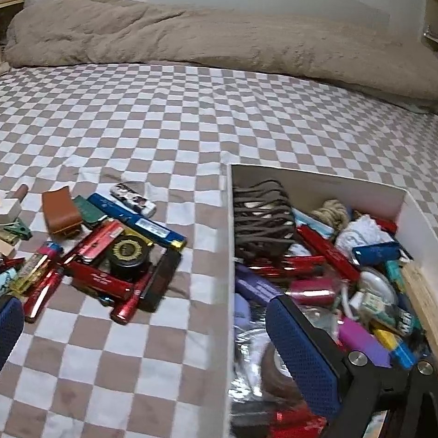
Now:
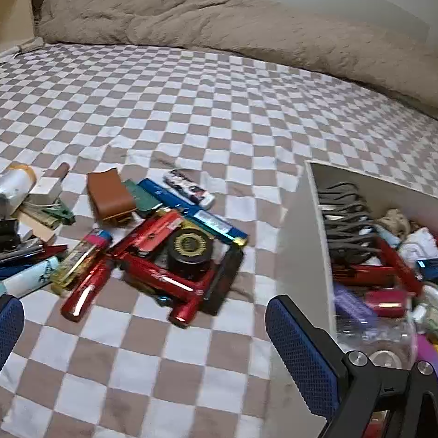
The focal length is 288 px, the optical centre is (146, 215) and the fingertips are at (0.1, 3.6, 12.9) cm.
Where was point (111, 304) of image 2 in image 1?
[61, 306]
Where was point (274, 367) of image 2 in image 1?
[208, 357]
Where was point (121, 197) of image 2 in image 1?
[70, 212]
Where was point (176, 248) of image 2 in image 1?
[114, 254]
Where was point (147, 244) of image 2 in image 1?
[91, 252]
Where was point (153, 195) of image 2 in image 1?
[99, 208]
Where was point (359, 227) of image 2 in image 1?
[279, 220]
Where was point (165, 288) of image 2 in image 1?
[107, 290]
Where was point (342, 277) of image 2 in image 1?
[267, 269]
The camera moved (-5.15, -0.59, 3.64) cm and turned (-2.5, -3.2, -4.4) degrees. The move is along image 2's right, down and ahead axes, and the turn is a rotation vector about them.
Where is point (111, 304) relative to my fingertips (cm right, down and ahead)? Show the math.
In image 1: (61, 306)
Lens distortion: too large to triangulate
Estimated depth ≈ 27.5 cm
Right of the camera ≈ -3.5 cm
Down from the camera ≈ 8.9 cm
From the fingertips = (right, down, depth) - fingertips = (-3.5, 8.9, 27.5) - (0.1, 3.6, 12.9) = (-3.6, 5.3, 14.6) cm
Between the fingers? no
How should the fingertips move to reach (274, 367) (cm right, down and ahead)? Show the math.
In image 1: (208, 357)
Lens distortion: too large to triangulate
Estimated depth ≈ 21.0 cm
Right of the camera ≈ 11.3 cm
Down from the camera ≈ 13.4 cm
From the fingertips = (right, down, depth) - fingertips = (11.3, 13.4, 21.0) - (0.1, 3.6, 12.9) = (11.2, 9.8, 8.1) cm
Between the fingers? no
